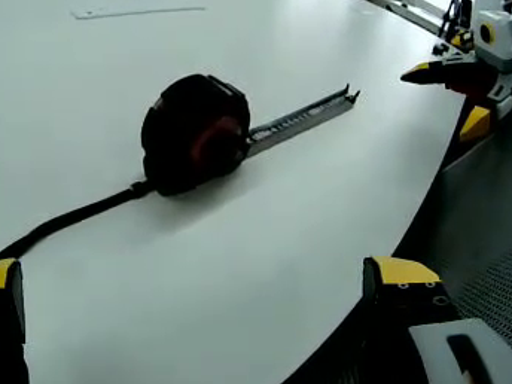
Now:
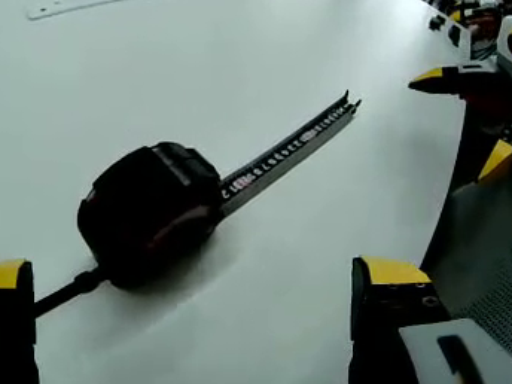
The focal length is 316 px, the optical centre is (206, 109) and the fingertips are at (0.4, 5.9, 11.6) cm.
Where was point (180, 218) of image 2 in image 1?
[221, 121]
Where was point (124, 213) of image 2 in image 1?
[175, 122]
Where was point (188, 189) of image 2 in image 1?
[229, 101]
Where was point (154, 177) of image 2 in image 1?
[201, 93]
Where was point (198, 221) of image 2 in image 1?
[232, 138]
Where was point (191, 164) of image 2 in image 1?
[230, 87]
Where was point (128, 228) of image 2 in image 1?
[178, 133]
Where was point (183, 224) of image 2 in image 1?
[222, 131]
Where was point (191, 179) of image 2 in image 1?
[232, 92]
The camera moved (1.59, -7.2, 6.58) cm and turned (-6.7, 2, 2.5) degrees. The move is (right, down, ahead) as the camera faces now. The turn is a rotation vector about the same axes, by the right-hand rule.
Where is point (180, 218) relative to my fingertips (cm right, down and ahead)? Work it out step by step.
Match in image 1: (221, 121)
Lens distortion: small
With the camera's turn undone = (221, 121) rotated by (6.7, -2, -2.5) degrees = (210, 84)
Parallax in y = 84 - 218 = -134 px
Pixels from centre = 84 - 109 = -25 px
Depth = (focal length · move down - pixels from centre · move ahead) / parallax = (316 · (-7.2) - (-25) · 6.58) / (-134) = (-2275.2 - (-164.5)) / (-134) = -2110.7 / (-134) = 15.8 cm
Right of the camera ≈ -1.3 cm
Down from the camera ≈ 5.7 cm
Offset = (right, down, depth) - fingertips = (-1.3, 5.7, 15.8) - (0.4, 5.9, 11.6) = (-1.7, -0.2, 4.2) cm
Would closing now pinch that exact spot? no
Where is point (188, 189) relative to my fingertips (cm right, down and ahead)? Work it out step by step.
Match in image 1: (229, 101)
Lens distortion: small
With the camera's turn undone = (229, 101) rotated by (6.7, -2, -2.5) degrees = (217, 63)
Parallax in y = 63 - 189 = -126 px
Pixels from centre = 63 - 109 = -46 px
Depth = (focal length · move down - pixels from centre · move ahead) / parallax = (316 · (-7.2) - (-46) · 6.58) / (-126) = (-2275.2 - (-302.68)) / (-126) = -1972.52 / (-126) = 15.7 cm
Right of the camera = (x - centre x) · depth / focal length = (188 - 206) · 15.7 / 316 = -0.9 cm
Down from the camera = (y - centre y) · depth / focal length = (189 - 109) · 15.7 / 316 = 4.0 cm
Offset = (right, down, depth) - fingertips = (-0.9, 4.0, 15.7) - (0.4, 5.9, 11.6) = (-1.3, -1.9, 4.1) cm
Would closing now pinch that exact spot? no
